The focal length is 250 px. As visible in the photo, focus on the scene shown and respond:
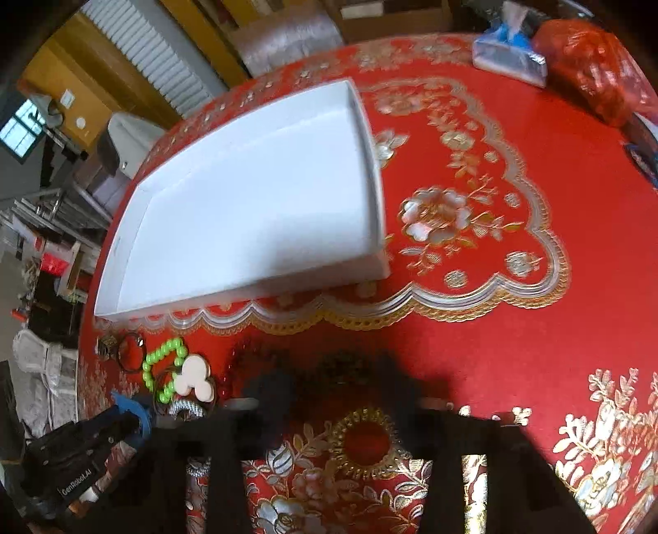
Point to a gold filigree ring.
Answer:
[366,414]

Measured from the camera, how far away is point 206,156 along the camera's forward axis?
0.851ft

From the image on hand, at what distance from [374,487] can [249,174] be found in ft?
0.882

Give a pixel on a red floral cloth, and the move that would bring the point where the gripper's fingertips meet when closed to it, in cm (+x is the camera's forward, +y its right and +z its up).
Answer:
[494,329], offset (-1.5, 8.5, 1.7)

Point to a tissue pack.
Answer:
(510, 58)

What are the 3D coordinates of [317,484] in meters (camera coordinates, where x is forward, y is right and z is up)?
(0.114, -0.008, -0.110)

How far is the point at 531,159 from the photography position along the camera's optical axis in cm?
13.4

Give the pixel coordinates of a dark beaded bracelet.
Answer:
(341,366)

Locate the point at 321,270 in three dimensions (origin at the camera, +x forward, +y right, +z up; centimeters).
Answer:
(12.8, -0.5, 1.1)

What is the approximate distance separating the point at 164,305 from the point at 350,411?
0.511 ft

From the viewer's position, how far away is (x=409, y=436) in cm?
7.0

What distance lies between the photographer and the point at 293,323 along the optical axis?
0.153 metres

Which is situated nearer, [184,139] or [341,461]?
[341,461]

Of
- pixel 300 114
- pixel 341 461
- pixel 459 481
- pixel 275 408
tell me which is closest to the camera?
pixel 459 481

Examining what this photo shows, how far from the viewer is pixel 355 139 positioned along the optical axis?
7.51 inches

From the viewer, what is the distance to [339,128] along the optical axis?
0.204 meters

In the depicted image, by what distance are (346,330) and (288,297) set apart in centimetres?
4.5

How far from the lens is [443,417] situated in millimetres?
71

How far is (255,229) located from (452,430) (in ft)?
0.599

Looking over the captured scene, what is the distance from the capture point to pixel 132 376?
0.192m

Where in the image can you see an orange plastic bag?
(592, 70)

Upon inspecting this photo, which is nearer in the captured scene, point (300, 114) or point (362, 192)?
point (362, 192)
